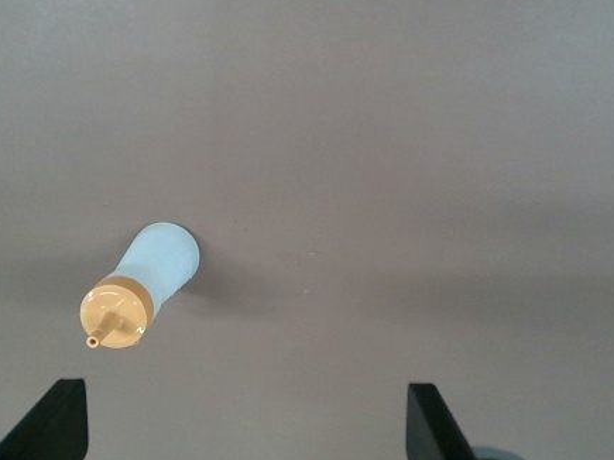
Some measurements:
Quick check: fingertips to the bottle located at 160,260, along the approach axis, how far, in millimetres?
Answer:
320 millimetres.
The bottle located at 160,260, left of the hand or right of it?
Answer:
Left.
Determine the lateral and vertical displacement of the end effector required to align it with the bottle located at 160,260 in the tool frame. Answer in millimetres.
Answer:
Left by 99 millimetres / down by 35 millimetres.
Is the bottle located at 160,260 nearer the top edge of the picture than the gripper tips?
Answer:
Yes.
